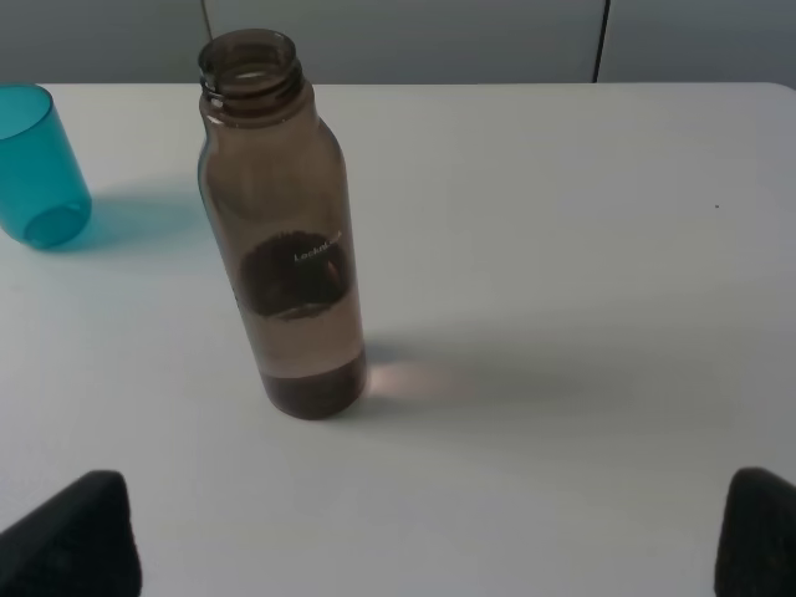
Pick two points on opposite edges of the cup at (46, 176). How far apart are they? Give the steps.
Real span: about 11.2 cm
Opposite edges: (46, 91), (46, 249)
Span in the image = 249 - 91 = 158 px
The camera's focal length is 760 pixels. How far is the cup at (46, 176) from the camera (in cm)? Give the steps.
Distance from the camera = focal length * real span / span in the image = 760 * 11.2 / 158 = 53.9 cm
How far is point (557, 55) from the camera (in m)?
0.804
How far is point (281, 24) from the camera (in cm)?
78.1
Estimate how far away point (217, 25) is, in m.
0.785
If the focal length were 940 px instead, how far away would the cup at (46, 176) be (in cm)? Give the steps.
Distance from the camera = focal length * real span / span in the image = 940 * 11.2 / 158 = 66.6 cm
